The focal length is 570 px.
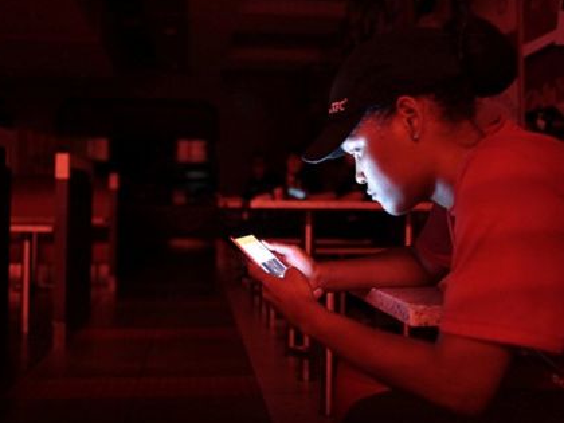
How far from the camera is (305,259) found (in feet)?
3.66

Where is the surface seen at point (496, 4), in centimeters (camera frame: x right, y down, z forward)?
(108, -104, 293)

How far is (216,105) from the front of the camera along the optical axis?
9125 millimetres

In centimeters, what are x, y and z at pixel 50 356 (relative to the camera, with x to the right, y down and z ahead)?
(-121, 76, 292)

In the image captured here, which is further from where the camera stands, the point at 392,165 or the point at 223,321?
the point at 223,321

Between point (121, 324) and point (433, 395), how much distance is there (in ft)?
11.3

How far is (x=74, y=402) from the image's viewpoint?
226 centimetres

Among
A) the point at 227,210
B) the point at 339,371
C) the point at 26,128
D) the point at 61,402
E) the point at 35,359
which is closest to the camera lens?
the point at 339,371

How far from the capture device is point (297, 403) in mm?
2303

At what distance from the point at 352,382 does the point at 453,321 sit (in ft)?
1.95

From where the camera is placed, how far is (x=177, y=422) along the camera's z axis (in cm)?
206

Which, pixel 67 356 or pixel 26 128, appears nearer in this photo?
pixel 67 356

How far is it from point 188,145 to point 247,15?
13.3 feet

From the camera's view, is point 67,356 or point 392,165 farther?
point 67,356

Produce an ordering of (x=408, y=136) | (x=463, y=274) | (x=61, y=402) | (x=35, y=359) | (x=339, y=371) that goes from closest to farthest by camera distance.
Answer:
1. (x=463, y=274)
2. (x=408, y=136)
3. (x=339, y=371)
4. (x=61, y=402)
5. (x=35, y=359)

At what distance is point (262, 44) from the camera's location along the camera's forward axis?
779cm

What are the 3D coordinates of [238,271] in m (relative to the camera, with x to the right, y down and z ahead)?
(-0.08, 0.12, 1.09)

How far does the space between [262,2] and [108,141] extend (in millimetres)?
4463

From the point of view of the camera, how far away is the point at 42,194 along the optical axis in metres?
5.67

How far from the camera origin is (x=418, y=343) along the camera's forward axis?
2.19 feet

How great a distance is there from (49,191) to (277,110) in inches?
175

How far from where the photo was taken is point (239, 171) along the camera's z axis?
9188mm

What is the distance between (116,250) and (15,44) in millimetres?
2762
